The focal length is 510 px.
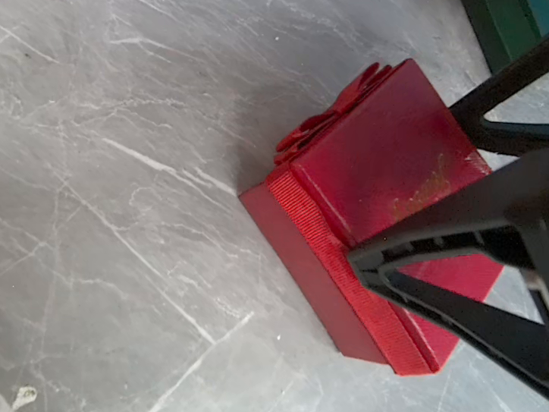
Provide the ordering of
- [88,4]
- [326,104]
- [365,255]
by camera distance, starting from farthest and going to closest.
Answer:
[326,104] > [88,4] > [365,255]

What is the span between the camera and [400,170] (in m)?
0.206

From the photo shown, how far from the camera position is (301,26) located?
262mm

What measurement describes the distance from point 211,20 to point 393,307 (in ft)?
0.468

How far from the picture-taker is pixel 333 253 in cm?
20.0

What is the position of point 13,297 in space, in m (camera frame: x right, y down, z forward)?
(-0.092, 0.030, 0.171)

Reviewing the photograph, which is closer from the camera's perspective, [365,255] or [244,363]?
[365,255]

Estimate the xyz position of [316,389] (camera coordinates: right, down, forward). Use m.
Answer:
(0.016, 0.071, 0.226)

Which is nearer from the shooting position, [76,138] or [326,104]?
[76,138]

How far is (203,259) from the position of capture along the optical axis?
0.690 feet

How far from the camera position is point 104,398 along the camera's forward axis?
181mm

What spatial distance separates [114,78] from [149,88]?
0.050 feet

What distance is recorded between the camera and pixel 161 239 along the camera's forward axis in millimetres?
202

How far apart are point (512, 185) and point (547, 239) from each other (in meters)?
0.021

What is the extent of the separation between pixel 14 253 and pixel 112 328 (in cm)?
4.4

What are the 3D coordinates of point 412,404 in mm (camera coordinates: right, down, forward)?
(60, 83, 250)

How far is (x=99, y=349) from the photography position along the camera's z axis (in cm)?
18.3

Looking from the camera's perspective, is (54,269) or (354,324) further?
(354,324)

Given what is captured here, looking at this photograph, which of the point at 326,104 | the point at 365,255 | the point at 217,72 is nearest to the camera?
the point at 365,255

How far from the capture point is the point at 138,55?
0.695ft

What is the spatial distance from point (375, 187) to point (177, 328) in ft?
0.300

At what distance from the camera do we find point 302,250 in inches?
8.26

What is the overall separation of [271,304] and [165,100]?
93 millimetres
